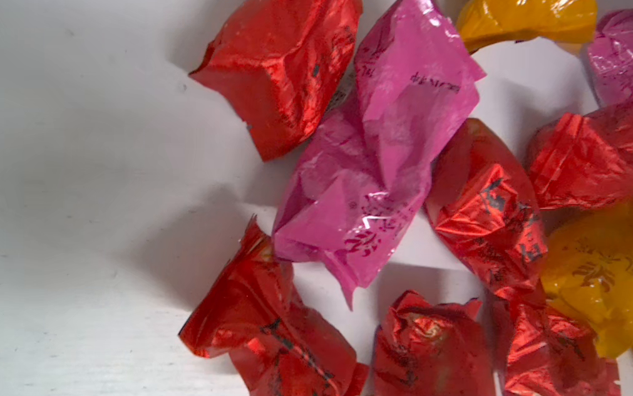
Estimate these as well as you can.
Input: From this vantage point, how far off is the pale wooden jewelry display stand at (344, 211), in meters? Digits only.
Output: Not in the image.
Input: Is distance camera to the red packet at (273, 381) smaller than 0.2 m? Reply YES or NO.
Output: YES.
